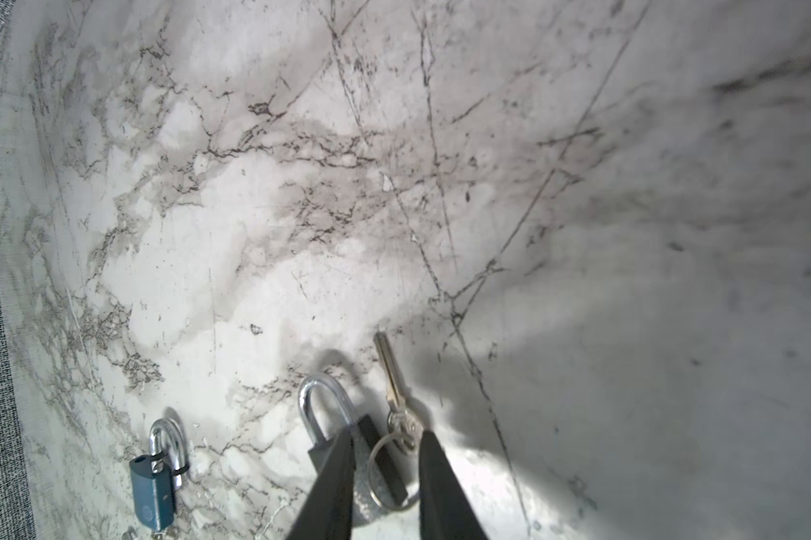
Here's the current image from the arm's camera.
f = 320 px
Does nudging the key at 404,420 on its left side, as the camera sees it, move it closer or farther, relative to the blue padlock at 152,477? farther
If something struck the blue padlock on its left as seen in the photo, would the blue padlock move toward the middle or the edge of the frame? the middle
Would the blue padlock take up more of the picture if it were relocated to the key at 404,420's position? yes
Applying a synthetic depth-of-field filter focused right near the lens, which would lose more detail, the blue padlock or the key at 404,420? the blue padlock
